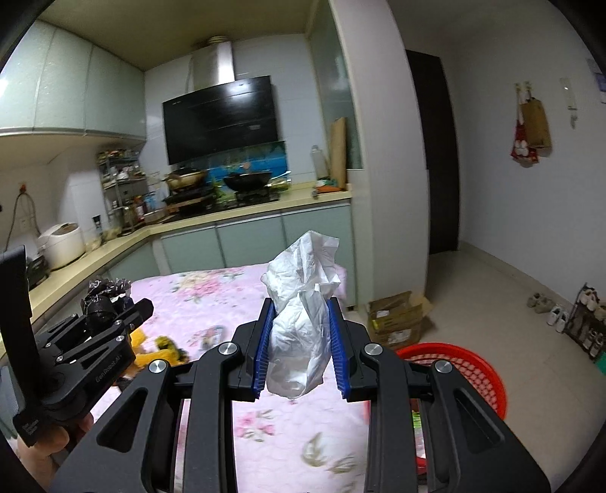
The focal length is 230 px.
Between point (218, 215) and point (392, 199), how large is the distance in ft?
2.867

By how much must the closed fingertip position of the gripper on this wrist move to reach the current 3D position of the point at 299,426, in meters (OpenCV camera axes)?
(-0.003, 0.160, 0.075)

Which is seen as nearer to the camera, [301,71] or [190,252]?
[190,252]

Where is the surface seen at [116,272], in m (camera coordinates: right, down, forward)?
(-0.852, 0.106, 0.825)

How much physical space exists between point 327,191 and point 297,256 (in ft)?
3.861

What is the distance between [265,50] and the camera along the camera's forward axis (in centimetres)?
130.8

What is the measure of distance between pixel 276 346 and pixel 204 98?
1774 mm

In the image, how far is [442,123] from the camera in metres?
1.649

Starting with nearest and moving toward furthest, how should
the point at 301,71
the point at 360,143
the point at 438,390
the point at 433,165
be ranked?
the point at 438,390
the point at 360,143
the point at 301,71
the point at 433,165

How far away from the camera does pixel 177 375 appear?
67mm

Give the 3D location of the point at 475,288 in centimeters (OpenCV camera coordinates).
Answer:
(131.9, 29.4, 138.2)

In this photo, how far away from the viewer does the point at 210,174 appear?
161.1cm

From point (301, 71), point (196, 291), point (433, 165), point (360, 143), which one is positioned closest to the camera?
point (196, 291)

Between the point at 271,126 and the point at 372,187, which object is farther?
the point at 271,126

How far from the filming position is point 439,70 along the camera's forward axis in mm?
1451

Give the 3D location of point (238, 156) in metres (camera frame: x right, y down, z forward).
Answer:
(-0.461, -0.689, 1.595)

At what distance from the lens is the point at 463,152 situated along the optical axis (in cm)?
169.0

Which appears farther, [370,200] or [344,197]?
[344,197]

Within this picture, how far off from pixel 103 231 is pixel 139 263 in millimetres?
376

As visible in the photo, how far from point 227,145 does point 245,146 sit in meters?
0.128

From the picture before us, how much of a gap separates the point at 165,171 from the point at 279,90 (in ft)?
3.532

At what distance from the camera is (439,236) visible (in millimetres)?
2020

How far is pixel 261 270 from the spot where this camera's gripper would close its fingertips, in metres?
0.497

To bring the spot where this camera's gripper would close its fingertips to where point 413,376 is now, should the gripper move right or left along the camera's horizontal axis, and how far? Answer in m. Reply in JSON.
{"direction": "right", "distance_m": 0.039}

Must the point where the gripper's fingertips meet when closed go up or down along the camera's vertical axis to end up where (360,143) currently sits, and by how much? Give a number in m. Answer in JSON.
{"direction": "up", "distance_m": 0.495}

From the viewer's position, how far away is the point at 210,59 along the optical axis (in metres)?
1.236

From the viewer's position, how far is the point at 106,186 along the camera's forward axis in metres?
1.102
